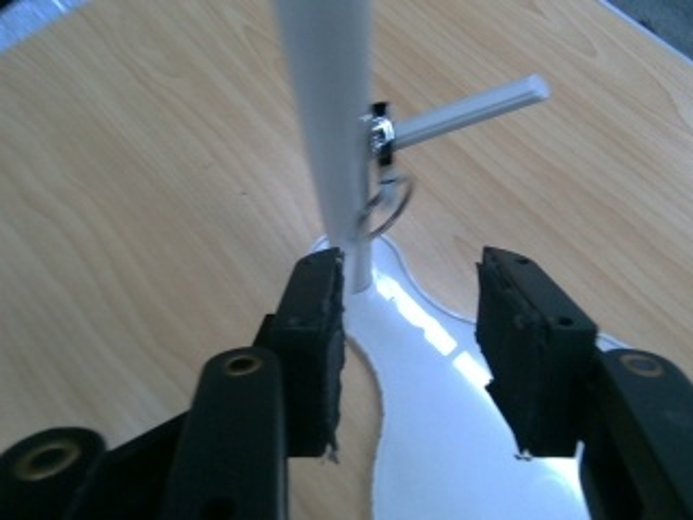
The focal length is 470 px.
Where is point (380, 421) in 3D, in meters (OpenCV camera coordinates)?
(0.018, 0.084, 0.245)

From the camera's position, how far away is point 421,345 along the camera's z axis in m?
0.246

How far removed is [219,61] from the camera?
33.7cm

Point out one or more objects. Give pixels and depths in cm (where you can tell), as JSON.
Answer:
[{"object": "small metal ring", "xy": [386, 211]}, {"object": "upright post", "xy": [332, 131], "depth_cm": 13.2}]

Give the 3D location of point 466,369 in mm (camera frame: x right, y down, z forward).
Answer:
(62, 57, 240)

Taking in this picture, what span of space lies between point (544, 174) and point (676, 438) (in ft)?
0.861

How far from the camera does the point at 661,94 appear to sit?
0.302 metres

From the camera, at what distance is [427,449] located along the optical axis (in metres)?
0.227

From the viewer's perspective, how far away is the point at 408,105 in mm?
313

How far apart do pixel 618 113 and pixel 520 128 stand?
2.61 inches

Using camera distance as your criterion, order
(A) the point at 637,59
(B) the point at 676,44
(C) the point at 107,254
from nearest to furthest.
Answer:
(C) the point at 107,254
(A) the point at 637,59
(B) the point at 676,44

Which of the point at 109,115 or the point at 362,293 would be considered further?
the point at 109,115

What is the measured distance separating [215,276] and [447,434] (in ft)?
0.511

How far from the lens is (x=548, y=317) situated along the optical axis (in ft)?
0.236

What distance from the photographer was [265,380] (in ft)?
0.219

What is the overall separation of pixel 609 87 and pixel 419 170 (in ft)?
0.475

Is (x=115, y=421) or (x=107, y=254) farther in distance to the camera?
(x=107, y=254)

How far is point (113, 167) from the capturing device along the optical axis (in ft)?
1.022
